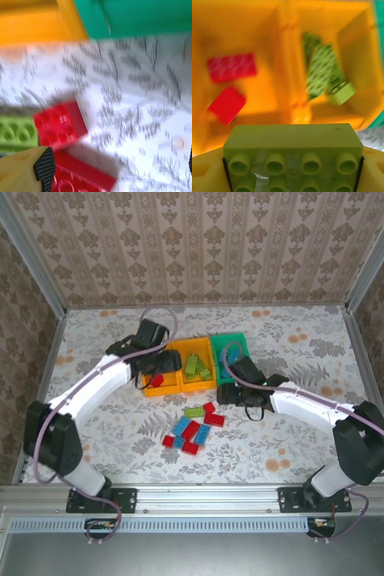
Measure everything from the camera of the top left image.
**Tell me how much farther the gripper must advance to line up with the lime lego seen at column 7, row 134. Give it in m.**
0.081 metres.

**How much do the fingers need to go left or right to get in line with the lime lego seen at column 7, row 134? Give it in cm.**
Left 10.1 centimetres.

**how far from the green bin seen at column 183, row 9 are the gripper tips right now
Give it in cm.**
8.5 centimetres.

